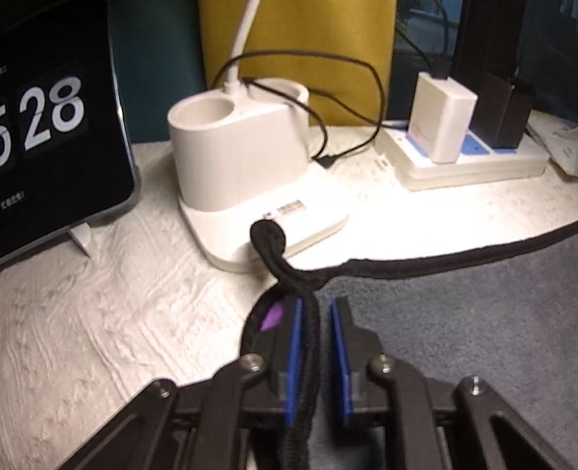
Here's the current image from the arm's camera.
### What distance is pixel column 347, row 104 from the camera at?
22.6 centimetres

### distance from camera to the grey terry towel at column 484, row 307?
12.6 centimetres

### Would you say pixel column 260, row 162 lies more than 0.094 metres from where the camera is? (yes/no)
Yes

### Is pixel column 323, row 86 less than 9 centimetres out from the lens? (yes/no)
No

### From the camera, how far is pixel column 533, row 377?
9.3 centimetres

